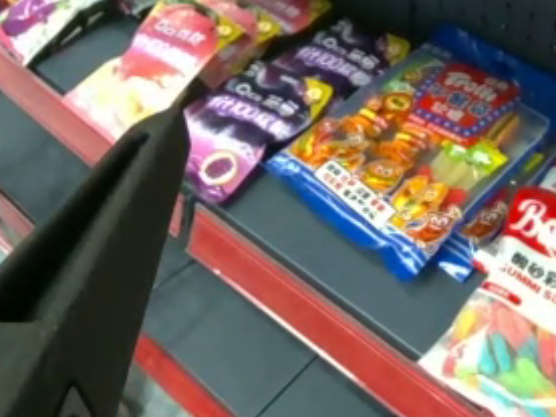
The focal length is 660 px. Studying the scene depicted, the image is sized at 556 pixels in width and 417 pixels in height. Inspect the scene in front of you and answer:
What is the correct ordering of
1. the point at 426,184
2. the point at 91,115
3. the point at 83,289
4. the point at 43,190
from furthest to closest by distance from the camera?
the point at 43,190
the point at 91,115
the point at 426,184
the point at 83,289

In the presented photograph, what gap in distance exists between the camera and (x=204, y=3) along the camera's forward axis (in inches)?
28.30

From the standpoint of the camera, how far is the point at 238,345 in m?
0.971

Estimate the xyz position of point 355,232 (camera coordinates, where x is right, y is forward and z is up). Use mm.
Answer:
(60, 500, -18)

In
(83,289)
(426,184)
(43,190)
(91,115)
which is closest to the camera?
(83,289)

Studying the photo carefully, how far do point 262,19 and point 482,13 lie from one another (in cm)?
23.3

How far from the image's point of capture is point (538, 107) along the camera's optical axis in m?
0.544

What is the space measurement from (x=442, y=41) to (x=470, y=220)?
21.4 centimetres

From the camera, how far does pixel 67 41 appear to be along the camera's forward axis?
761 mm

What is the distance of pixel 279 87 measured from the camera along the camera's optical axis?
2.099 feet

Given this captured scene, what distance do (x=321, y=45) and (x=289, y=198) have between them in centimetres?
20.2

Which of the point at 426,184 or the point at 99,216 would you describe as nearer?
the point at 99,216

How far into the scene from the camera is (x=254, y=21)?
695 millimetres

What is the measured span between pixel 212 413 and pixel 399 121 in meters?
0.536

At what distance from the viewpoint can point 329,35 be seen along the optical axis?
0.684 m

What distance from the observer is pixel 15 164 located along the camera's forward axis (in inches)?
49.65

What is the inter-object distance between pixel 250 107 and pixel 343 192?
0.512 feet

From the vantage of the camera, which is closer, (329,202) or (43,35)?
(329,202)

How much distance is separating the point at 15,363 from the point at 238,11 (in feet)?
2.203

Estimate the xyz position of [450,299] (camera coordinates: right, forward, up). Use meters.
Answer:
(0.126, 0.473, -0.066)

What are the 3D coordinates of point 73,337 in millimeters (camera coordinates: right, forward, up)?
(-23, 85, -15)

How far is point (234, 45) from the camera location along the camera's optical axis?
66.7 centimetres
